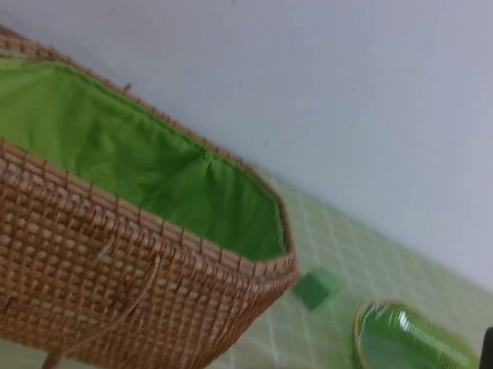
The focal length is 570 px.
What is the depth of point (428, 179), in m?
0.92
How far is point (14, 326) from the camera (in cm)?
35.0
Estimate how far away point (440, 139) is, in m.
0.87
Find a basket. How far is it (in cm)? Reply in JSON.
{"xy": [31, 258], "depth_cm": 32.5}
